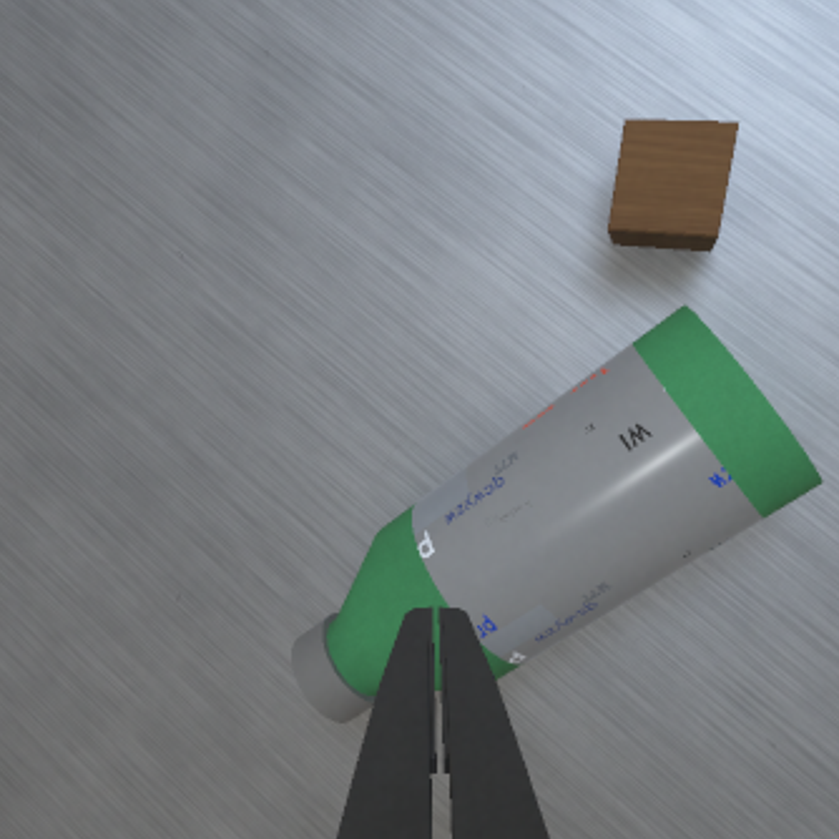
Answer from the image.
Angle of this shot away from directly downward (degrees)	18°
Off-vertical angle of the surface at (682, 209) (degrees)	90°
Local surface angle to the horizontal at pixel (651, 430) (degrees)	17°
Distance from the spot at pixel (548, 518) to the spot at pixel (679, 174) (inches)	3.5 inches
